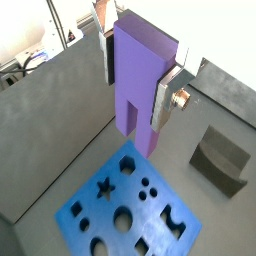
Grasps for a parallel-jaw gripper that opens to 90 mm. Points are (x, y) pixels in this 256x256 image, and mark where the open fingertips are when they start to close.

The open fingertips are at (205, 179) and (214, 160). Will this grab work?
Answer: Yes

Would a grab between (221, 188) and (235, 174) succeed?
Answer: Yes

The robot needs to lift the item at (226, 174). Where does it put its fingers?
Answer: [[220, 191], [223, 166]]

